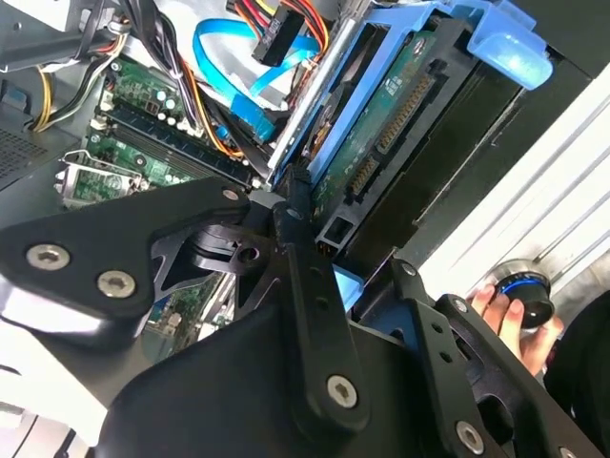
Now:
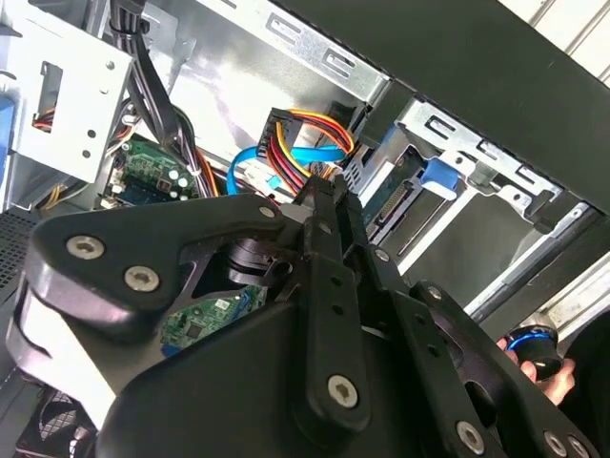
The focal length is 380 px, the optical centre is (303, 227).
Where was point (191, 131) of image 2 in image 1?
[173, 35]
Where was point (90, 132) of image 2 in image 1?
out of view
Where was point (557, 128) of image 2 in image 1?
out of view
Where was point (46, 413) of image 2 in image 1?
hidden
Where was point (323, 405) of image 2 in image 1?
on the gripper
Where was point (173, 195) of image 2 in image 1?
[162, 117]
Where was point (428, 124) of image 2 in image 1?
out of view
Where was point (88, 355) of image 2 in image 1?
on the gripper
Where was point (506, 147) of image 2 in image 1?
out of view
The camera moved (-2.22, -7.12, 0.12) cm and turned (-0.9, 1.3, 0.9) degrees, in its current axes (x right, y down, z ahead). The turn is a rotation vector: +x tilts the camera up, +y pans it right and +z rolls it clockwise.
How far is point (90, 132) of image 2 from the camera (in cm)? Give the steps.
In image 1: out of view, so can't triangulate
Depth: about 15.5 cm
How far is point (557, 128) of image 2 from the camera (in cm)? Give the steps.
In image 1: out of view, so can't triangulate
Depth: about 14.2 cm
